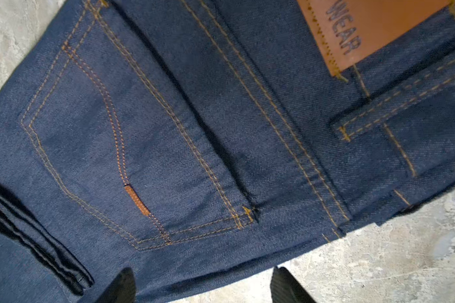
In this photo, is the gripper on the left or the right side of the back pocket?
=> right
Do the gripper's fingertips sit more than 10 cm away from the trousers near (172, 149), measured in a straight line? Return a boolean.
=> false
